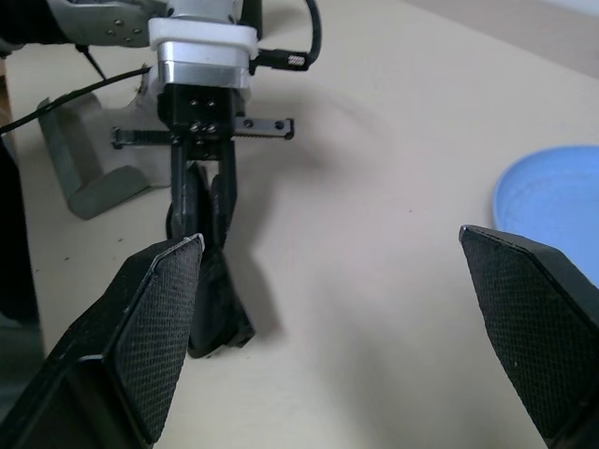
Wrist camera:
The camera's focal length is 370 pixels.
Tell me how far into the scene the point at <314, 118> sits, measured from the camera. 364 mm
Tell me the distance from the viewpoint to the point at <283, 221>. 277 mm
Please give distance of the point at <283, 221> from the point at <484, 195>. 160 mm
